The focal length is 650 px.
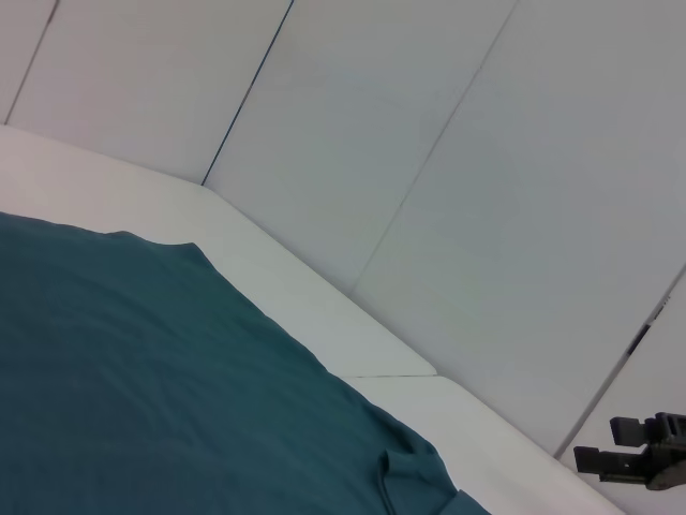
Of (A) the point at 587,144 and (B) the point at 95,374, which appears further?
(A) the point at 587,144

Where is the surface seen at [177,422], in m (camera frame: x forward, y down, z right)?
(0.466, 0.113, -0.112)

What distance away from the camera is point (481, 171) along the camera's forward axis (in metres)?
0.967

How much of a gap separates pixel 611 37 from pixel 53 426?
828 mm

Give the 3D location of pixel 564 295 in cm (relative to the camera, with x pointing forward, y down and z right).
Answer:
(87.6, 4.4, 30.4)

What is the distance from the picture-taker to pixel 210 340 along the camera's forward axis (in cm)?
62.1

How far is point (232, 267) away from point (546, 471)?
46.7cm

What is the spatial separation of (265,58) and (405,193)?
15.84 inches

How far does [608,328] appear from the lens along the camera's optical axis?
83.9 cm

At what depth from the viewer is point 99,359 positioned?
1.598 feet

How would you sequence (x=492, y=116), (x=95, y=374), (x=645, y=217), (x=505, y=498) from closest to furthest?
(x=95, y=374)
(x=505, y=498)
(x=645, y=217)
(x=492, y=116)

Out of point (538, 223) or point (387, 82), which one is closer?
point (538, 223)

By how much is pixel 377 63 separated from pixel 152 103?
1.234 ft

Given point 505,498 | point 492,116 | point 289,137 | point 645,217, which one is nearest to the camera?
point 505,498

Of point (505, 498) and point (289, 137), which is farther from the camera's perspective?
point (289, 137)

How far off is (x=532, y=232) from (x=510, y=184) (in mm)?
79

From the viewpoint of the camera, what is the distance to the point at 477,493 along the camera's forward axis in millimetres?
627

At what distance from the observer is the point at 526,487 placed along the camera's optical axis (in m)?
0.711

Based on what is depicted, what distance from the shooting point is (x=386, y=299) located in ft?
3.394

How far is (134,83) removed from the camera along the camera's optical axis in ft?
3.403

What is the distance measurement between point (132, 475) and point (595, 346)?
64.3 centimetres

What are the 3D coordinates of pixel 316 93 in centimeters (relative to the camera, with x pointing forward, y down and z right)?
(114.6, -29.5, -3.3)

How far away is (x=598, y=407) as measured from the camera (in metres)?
0.834
